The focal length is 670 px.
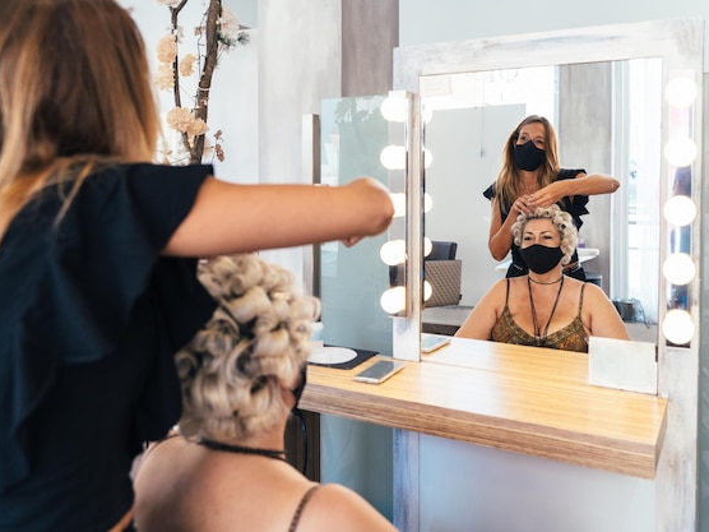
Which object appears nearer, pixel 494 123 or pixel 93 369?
pixel 93 369

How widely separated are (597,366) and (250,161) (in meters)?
1.28

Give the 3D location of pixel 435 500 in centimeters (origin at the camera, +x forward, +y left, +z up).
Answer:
(168, -20, -59)

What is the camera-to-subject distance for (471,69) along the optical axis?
1.54m

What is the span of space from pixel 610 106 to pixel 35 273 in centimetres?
124

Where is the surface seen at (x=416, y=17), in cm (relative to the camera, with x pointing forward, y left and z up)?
(188, -17, 70)

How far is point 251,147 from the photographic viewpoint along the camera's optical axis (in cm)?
221

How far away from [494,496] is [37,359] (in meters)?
1.28

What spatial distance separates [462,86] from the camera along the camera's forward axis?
62.4 inches

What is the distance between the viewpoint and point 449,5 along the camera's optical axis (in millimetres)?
1859

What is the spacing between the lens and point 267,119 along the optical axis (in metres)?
1.97

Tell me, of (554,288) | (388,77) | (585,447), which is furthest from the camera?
(388,77)

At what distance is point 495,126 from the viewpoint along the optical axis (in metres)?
1.56

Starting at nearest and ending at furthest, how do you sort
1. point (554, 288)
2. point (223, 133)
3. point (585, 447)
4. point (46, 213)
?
point (46, 213) → point (585, 447) → point (554, 288) → point (223, 133)

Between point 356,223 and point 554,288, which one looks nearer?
point 356,223

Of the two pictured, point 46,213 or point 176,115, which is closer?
point 46,213

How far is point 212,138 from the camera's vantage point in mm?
2254

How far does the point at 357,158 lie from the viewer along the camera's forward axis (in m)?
1.75

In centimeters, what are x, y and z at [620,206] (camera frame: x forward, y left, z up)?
(143, -57, 13)

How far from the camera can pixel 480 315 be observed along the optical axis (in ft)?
5.42

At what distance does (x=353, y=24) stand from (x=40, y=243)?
152 centimetres

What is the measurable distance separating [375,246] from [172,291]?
1156mm

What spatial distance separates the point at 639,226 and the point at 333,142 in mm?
797
